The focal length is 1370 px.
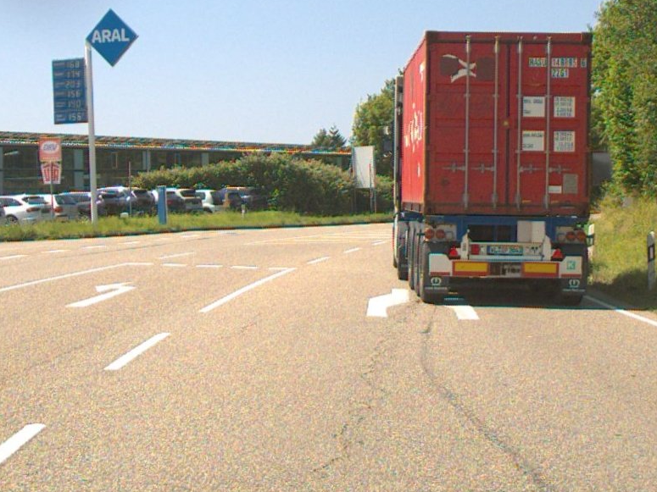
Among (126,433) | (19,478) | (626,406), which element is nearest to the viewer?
(19,478)

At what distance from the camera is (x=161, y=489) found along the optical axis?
720cm

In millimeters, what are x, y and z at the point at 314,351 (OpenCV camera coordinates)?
(-140, 1028, 14147)

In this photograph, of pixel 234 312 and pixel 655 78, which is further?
pixel 655 78

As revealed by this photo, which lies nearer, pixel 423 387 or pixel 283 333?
pixel 423 387

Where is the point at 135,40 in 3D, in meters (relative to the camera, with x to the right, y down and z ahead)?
(-7.23, -7.33, 50.61)

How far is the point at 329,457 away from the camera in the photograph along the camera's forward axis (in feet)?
27.1

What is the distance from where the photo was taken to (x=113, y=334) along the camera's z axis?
15256 millimetres

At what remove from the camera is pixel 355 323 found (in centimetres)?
1735

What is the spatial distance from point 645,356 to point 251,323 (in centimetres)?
502

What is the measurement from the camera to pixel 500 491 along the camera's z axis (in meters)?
7.30

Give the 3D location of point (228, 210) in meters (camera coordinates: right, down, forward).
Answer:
(-4.58, -1.53, 62.37)

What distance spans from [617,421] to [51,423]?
12.9 ft

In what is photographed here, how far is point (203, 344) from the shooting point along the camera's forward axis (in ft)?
47.5

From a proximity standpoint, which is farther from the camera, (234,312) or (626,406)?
(234,312)

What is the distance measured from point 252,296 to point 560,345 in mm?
7168

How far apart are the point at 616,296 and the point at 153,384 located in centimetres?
1319

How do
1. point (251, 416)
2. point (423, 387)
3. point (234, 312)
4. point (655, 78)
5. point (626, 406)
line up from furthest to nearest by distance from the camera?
point (655, 78), point (234, 312), point (423, 387), point (626, 406), point (251, 416)

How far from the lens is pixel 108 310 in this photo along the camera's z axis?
18123 millimetres

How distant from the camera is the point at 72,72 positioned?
5105 cm

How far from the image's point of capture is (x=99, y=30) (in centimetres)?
5077

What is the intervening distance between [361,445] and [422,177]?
1269 cm

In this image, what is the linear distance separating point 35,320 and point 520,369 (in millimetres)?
6549
